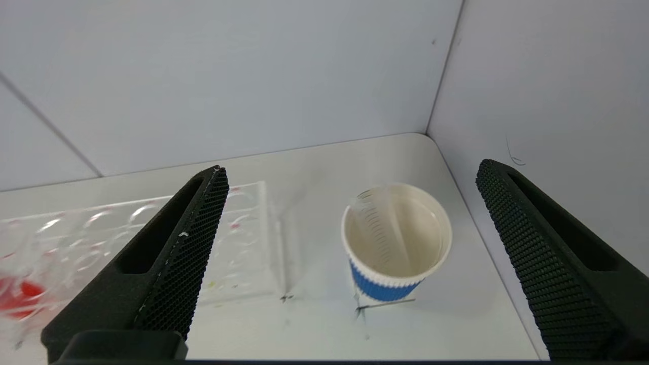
Input: What is the depth value of the cup at pixel 397,238? [mm] A rough figure will do.
Output: 250 millimeters
Input: Can you tell how far the spot at 221,119 is from the camera? [mm] A rough figure will do.
Output: 347 millimeters
Input: How far from the camera would you say the spot at 366,258 is? [mm] A rough figure will do.
Output: 238 millimeters
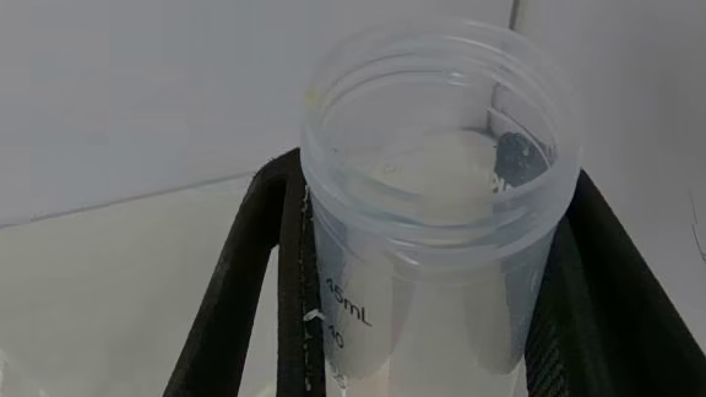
Input: What is the depth value of the spot at 63,157? [mm] A rough figure will do.
Output: 318 millimeters
Input: Can you tell how far the spot at 682,391 is from the camera? [mm] A rough figure will do.
Output: 115 millimeters
Input: How far from the camera would you say the spot at 98,264 is? [mm] A rough figure will do.
Output: 335 millimeters
